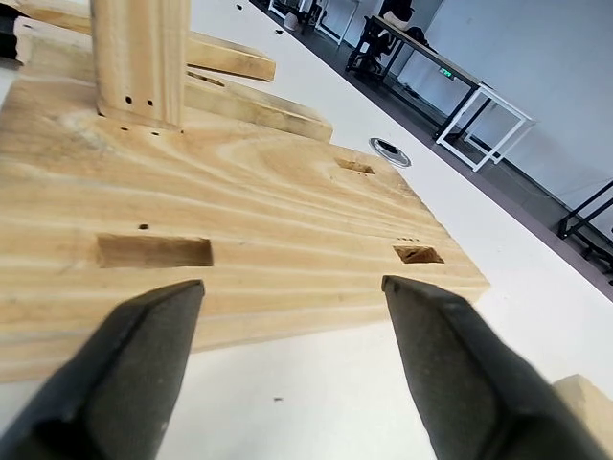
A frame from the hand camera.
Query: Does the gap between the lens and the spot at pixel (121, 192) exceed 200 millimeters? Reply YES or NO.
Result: NO
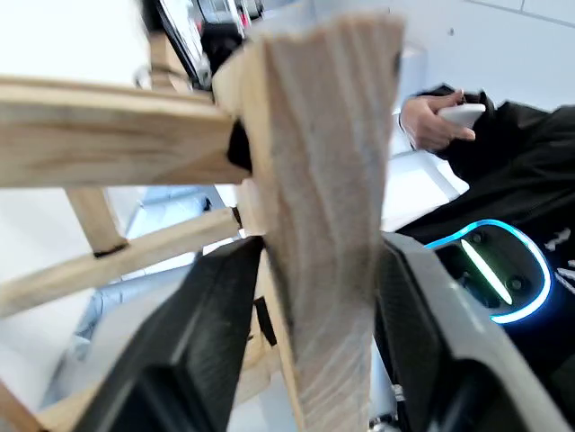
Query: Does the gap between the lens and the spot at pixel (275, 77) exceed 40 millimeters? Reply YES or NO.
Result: YES
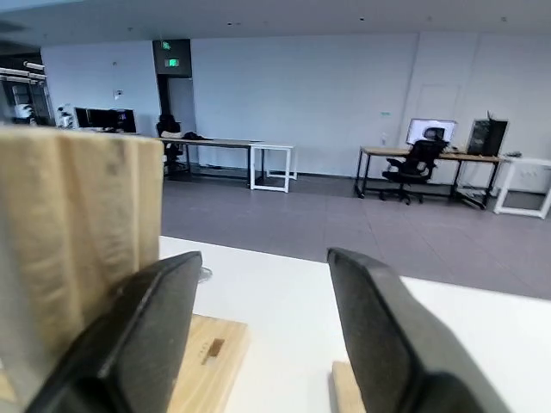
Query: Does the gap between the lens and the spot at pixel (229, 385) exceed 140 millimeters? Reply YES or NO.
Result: YES
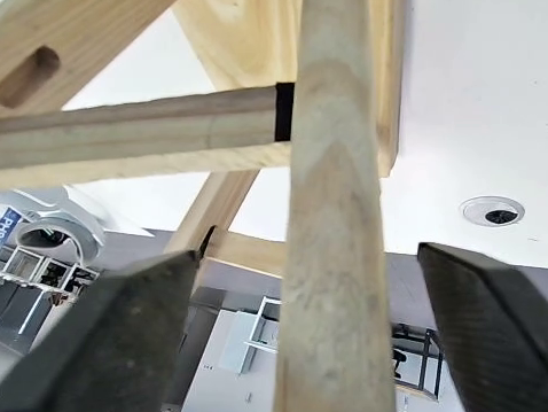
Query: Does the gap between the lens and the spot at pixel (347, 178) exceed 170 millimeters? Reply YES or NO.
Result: NO
